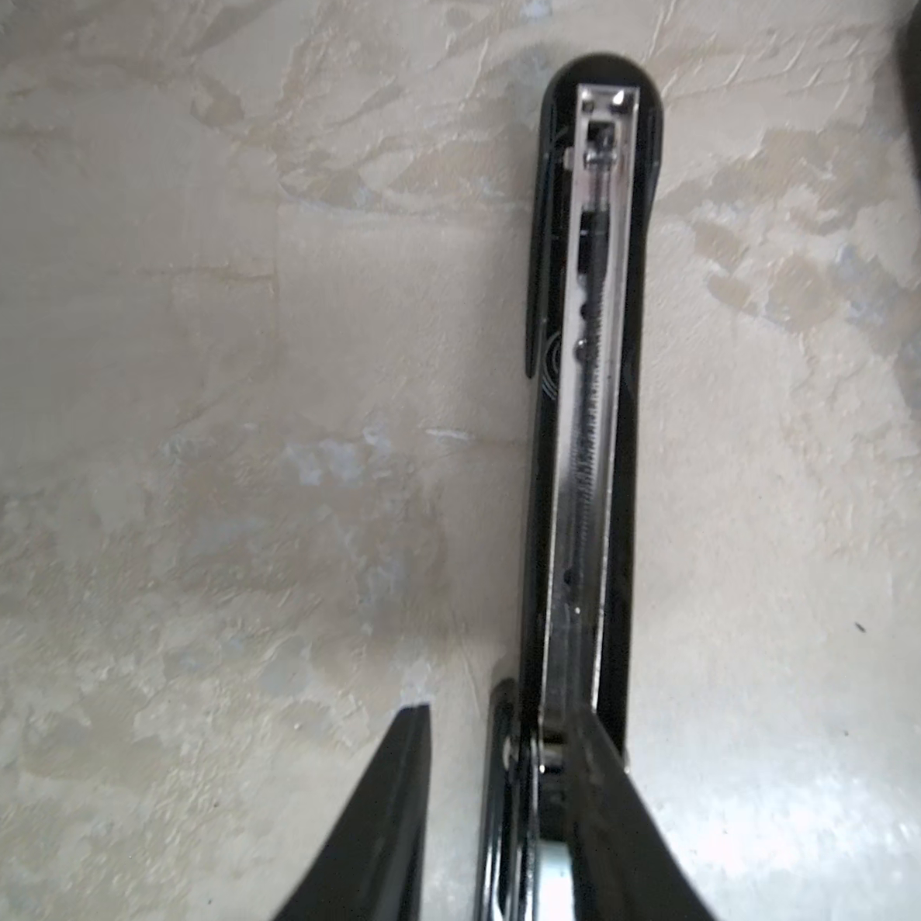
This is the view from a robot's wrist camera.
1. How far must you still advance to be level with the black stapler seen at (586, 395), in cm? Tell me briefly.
4.7 cm more.
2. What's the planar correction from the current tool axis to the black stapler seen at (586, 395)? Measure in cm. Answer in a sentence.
Move the gripper 2.2 cm to the right and 4.4 cm up.
